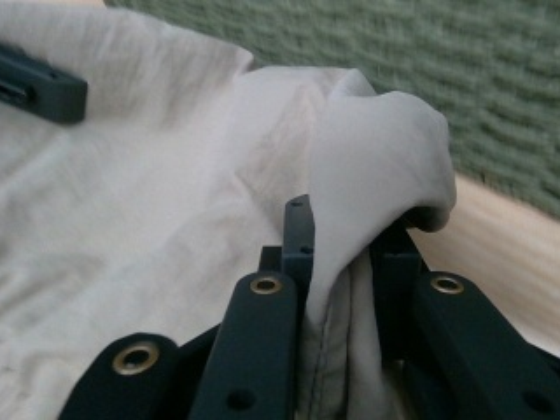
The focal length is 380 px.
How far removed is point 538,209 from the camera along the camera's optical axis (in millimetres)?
148

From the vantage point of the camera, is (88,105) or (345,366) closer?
(345,366)

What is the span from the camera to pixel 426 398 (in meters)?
0.06

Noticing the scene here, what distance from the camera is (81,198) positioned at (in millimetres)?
177

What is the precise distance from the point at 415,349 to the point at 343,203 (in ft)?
0.11

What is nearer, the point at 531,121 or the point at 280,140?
the point at 531,121

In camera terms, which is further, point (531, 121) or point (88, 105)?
point (88, 105)

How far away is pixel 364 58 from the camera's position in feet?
0.51

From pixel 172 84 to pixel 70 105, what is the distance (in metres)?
0.04

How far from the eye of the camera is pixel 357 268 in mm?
82

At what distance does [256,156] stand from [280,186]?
16 millimetres

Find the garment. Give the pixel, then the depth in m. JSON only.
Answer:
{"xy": [338, 254], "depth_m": 0.077}

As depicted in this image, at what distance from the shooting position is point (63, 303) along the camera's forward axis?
15.2 centimetres

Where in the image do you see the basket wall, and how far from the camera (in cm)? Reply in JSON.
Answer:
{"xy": [538, 105], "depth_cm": 11.8}

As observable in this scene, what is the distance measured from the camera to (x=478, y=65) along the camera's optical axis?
4.84 inches

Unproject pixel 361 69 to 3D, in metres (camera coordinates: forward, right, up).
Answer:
(0.160, 0.035, 0.060)

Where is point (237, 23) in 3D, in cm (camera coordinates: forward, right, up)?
(19.6, -2.2, 9.6)

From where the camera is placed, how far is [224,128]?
0.17m

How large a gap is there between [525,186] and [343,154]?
3.95 inches
